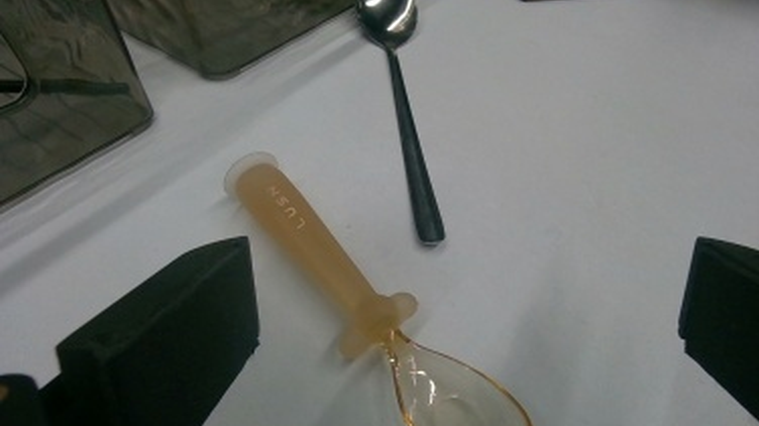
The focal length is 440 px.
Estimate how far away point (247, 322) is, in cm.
8.2
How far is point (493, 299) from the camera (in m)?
0.154
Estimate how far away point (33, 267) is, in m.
0.140
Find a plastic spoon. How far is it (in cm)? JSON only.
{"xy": [467, 422], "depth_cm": 12.7}
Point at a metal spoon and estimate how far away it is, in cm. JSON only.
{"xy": [382, 27], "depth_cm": 23.9}
